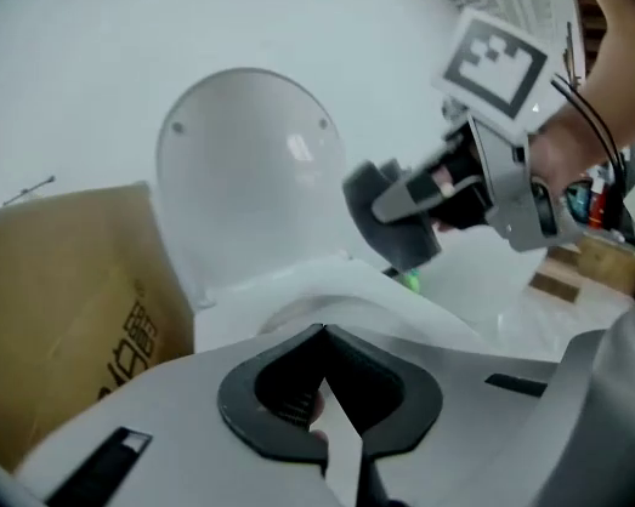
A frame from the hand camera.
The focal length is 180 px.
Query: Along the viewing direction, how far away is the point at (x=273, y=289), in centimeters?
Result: Approx. 33.7 centimeters
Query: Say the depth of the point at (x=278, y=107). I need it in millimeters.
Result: Approx. 277 millimeters
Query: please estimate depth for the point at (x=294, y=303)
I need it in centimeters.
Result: Approx. 31.8 centimeters
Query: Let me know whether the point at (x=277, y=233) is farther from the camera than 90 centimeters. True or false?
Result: False
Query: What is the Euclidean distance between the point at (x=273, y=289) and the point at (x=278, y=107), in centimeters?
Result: Approx. 34.5 centimeters
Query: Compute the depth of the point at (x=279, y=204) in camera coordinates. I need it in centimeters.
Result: Approx. 34.1 centimeters
